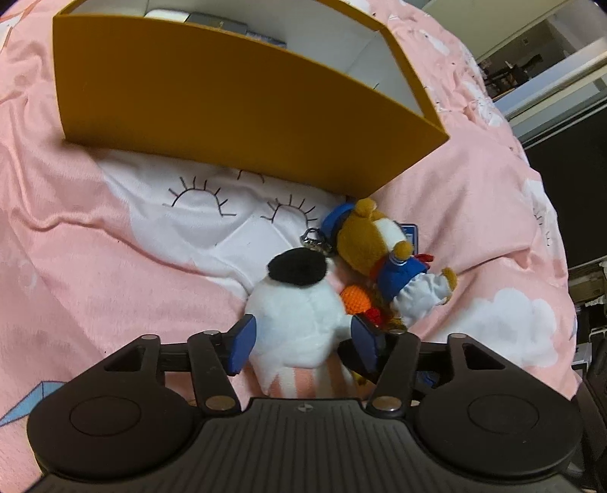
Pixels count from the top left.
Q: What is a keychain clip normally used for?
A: It is used to attach something to keys or a bag.
Q: I'd like the distance from the camera to the brown bear plush located at 383,243. In centimetres, please. No need to be exact. Say it as you would aloud.
A: twenty-two centimetres
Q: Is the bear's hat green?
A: No, the bear's hat is blue.
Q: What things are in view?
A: Open box, two plush toys, patterned bedding, black gripper
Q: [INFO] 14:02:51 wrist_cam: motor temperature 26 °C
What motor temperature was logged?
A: 26 °C
